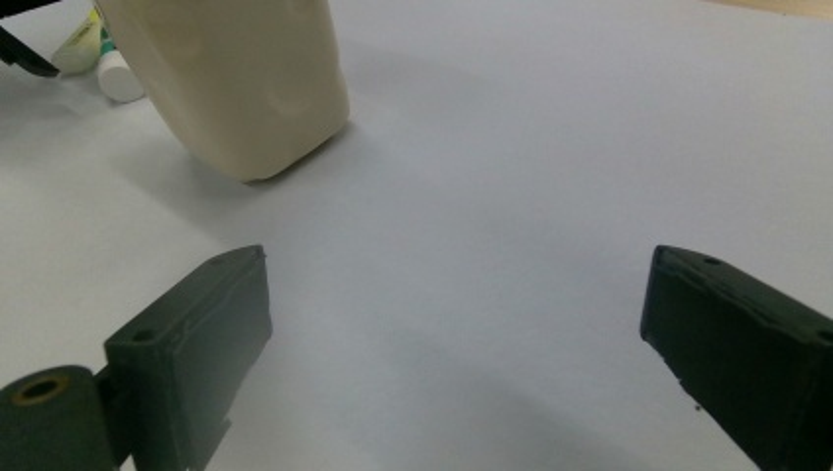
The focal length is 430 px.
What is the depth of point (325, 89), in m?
0.213
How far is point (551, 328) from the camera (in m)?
0.154
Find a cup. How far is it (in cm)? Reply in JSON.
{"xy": [236, 81], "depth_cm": 17.6}
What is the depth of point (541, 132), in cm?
22.9
